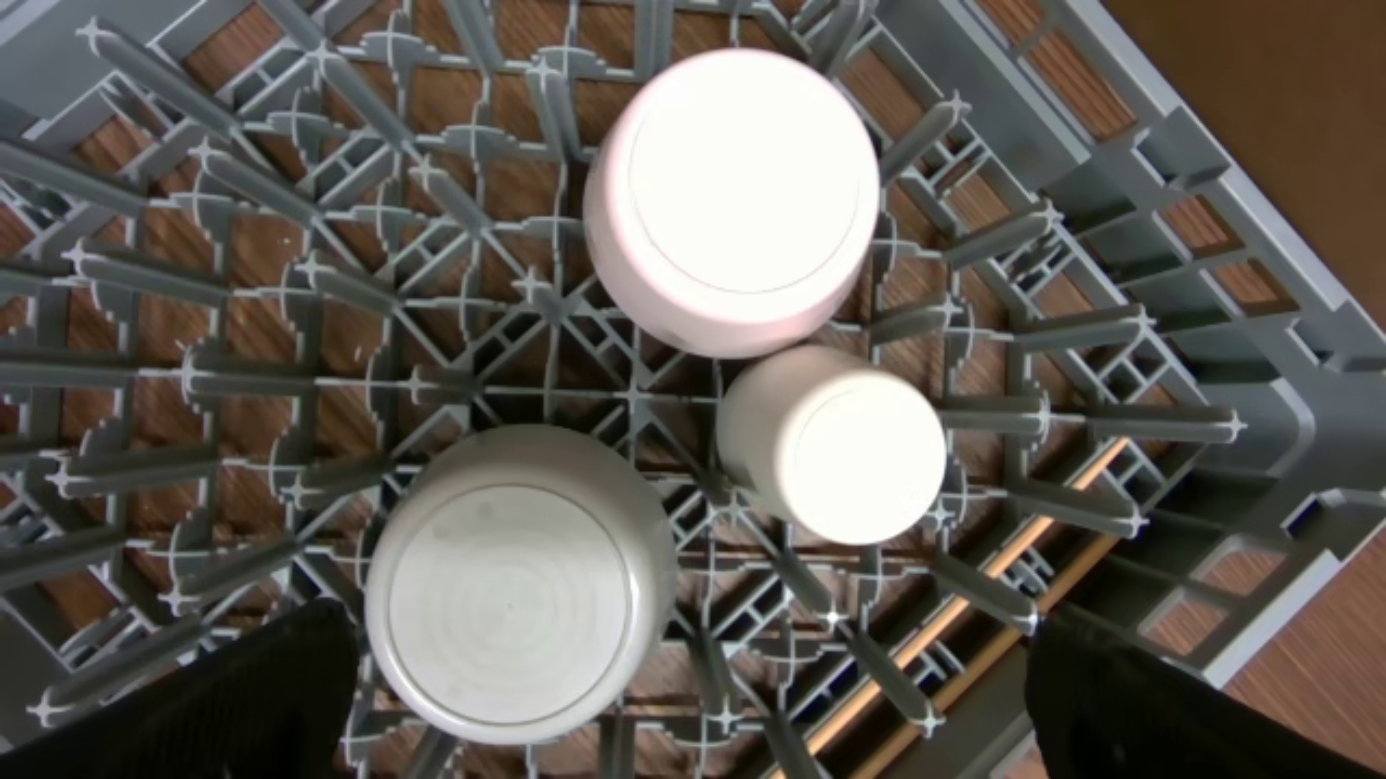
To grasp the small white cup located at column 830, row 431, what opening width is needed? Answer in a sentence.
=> In reality, the small white cup located at column 830, row 431 is 0.055 meters wide.
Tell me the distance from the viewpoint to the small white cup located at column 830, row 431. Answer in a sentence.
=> From the lens, the small white cup located at column 830, row 431 is about 0.224 meters away.
